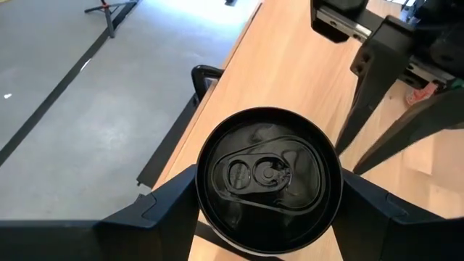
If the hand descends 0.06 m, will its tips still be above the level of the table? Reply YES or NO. YES.
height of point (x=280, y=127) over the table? 0.153 m.
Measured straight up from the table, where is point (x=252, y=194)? 0.148 m.
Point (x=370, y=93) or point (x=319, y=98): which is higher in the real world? Point (x=370, y=93).
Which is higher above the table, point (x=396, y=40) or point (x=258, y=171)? Point (x=258, y=171).
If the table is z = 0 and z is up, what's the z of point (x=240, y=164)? 0.149 m.
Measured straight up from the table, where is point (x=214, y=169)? 0.148 m.
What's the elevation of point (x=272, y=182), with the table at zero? 0.150 m.
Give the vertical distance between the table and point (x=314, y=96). 0.000 m.
